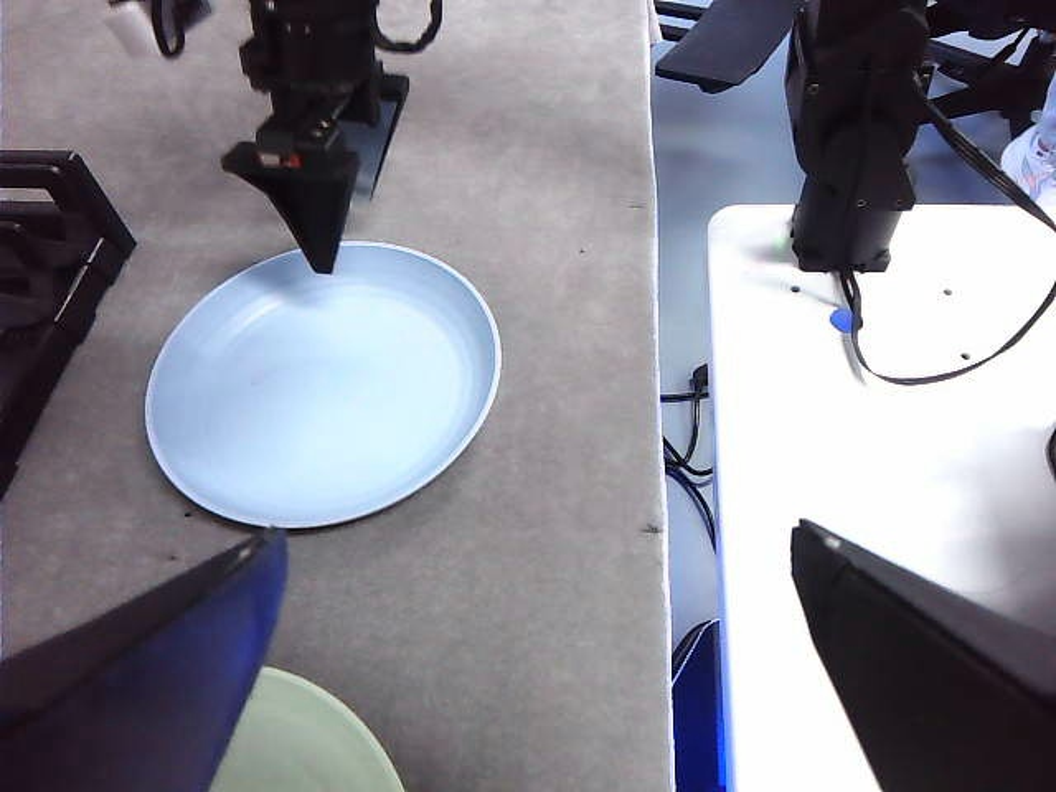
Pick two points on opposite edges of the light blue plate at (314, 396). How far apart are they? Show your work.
True size ≈ 20.1 cm
Edge pixels: (146, 414), (501, 357)
Size in the image = √((501 − 146)² + (414 − 357)²) = 360 px
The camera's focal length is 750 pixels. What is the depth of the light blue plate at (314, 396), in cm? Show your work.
Distance from the camera = focal length × true size ÷ size in the image = 750 × 20.1 ÷ 360 = 41.9 cm
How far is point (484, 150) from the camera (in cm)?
57.4
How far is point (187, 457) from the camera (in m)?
0.414
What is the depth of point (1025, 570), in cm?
38.4
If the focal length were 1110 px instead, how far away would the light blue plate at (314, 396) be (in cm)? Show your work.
Distance from the camera = focal length × true size ÷ size in the image = 1110 × 20.1 ÷ 360 = 62.0 cm
